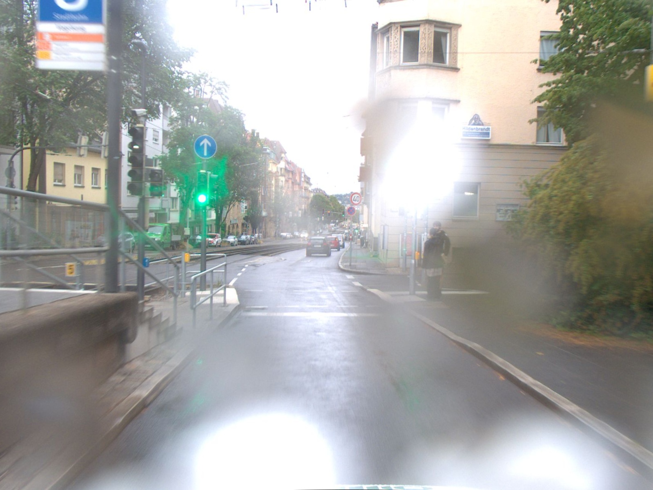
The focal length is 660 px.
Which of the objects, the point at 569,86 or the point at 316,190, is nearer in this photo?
the point at 569,86

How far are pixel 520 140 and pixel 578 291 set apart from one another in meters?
19.0

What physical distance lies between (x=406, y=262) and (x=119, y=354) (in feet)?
69.4

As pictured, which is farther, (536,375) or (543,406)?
(536,375)

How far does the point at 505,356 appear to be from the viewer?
7.99 m

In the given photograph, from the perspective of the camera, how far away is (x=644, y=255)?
927 cm

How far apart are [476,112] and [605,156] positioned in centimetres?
1958

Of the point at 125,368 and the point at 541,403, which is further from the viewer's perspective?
the point at 125,368

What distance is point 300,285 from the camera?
796 inches

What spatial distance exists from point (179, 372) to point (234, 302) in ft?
21.0

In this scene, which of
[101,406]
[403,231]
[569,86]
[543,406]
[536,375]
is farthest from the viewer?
[403,231]

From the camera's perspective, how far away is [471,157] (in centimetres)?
2875

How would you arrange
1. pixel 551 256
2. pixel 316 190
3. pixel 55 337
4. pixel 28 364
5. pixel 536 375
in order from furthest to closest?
pixel 316 190 > pixel 551 256 > pixel 536 375 > pixel 55 337 > pixel 28 364

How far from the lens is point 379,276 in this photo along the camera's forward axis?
24906mm

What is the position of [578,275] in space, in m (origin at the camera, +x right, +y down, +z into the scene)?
(3.59, 0.41, 9.28)

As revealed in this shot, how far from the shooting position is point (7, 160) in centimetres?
4081

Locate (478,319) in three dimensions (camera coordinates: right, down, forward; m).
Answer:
(2.73, 1.28, 11.77)

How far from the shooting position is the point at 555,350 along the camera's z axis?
8483 millimetres

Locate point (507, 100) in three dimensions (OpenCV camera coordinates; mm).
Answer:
(7901, -6021, 28515)

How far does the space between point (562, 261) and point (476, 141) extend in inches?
757

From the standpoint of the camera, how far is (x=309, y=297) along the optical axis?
1660 centimetres

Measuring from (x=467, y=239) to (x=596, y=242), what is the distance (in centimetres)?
1965

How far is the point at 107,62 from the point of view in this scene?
722 cm
